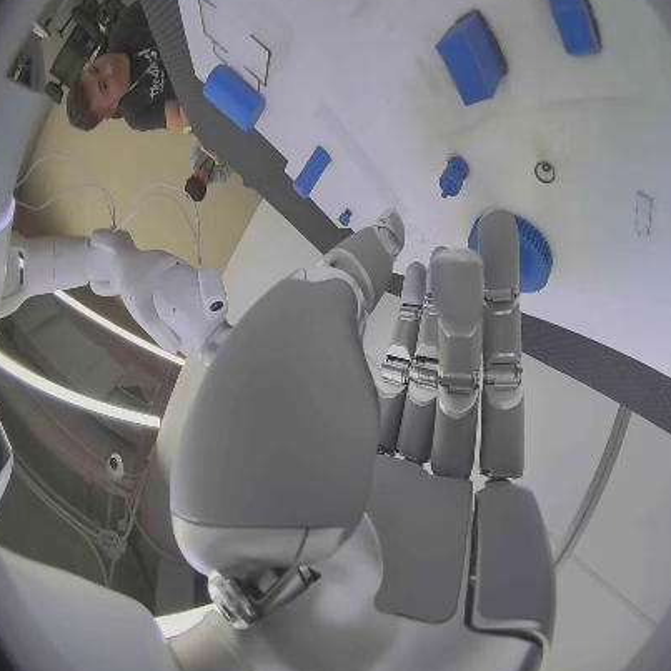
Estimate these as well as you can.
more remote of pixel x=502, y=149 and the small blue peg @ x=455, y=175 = the small blue peg @ x=455, y=175
